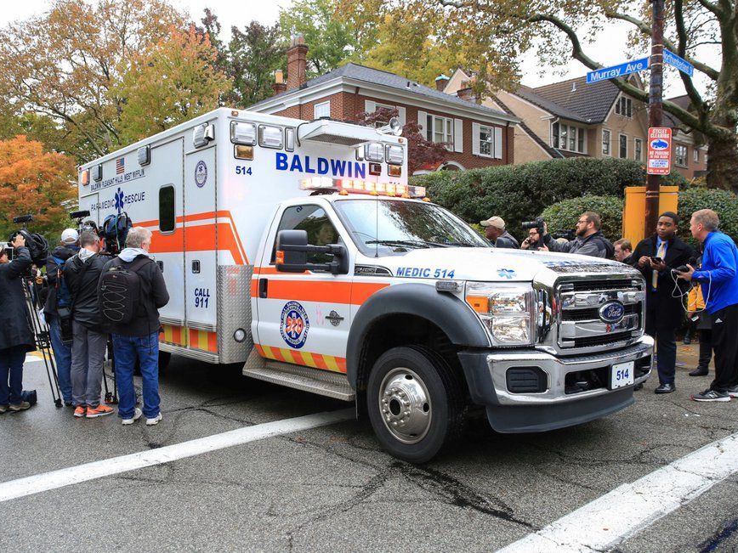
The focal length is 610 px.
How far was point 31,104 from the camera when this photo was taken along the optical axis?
109 feet

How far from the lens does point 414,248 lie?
4.97 metres

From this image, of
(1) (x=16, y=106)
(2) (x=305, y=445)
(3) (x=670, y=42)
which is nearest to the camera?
(2) (x=305, y=445)

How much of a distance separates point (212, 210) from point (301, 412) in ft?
7.07

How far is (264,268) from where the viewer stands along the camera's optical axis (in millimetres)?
5760

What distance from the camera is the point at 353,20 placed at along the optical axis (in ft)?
55.0

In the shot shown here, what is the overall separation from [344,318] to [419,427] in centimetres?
109

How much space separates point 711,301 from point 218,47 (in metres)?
48.1

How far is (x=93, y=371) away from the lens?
19.2 feet

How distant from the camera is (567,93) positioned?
4011 cm

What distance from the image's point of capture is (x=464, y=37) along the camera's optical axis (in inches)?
626

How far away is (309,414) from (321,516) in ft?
7.24

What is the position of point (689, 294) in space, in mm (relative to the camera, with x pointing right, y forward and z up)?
(3606, 6829, -202)

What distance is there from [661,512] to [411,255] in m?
2.35

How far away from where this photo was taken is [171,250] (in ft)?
22.2

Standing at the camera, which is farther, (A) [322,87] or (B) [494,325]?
(A) [322,87]

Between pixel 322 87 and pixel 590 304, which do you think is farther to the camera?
pixel 322 87

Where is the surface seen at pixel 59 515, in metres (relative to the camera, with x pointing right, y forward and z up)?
(-1.86, 3.63, -1.43)

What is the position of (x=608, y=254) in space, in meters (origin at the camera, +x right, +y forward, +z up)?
(2.83, 7.17, 0.26)

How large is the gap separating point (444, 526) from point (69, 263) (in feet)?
14.6

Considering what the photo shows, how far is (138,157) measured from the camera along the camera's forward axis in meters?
7.33

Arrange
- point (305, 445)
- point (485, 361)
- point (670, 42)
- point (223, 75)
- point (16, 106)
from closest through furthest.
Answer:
point (485, 361) < point (305, 445) < point (670, 42) < point (223, 75) < point (16, 106)

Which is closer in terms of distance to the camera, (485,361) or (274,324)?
(485,361)
